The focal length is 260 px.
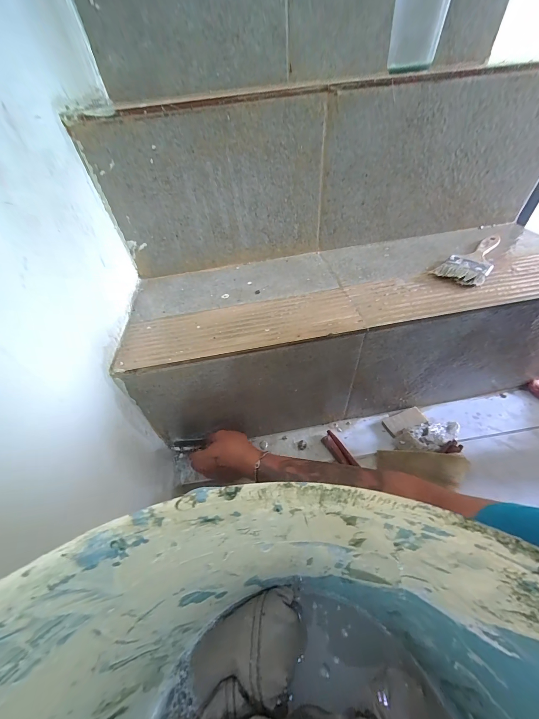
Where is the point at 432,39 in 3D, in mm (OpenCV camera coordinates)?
(214, -420, 348)

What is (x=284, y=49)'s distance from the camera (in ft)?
1.441

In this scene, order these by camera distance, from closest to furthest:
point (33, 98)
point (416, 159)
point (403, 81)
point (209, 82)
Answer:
point (33, 98)
point (403, 81)
point (416, 159)
point (209, 82)

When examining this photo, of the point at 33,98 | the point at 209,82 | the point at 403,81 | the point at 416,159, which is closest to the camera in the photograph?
the point at 33,98

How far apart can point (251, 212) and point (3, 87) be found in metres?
0.282

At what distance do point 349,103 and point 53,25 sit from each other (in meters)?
0.413

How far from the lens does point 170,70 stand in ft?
1.425

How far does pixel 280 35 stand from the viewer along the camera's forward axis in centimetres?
42.6

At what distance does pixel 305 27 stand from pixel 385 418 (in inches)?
26.11

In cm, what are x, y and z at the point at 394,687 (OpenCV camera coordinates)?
(10.4, 27.3, 22.0)

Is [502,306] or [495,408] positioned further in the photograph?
[495,408]

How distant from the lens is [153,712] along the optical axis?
8.56 inches

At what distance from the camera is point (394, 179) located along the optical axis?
1.392 feet

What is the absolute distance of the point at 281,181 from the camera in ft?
1.316

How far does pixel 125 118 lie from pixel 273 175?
0.197 meters

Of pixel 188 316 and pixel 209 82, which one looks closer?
pixel 188 316

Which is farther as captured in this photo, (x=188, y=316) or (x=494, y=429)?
(x=494, y=429)

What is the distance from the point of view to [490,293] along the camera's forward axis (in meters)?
0.369

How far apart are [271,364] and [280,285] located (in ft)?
0.473

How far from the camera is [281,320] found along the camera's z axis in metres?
0.369

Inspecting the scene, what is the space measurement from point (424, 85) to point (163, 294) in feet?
1.522

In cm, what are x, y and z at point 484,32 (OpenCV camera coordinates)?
(38.3, -58.1, 47.1)

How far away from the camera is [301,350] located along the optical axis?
35.3 cm
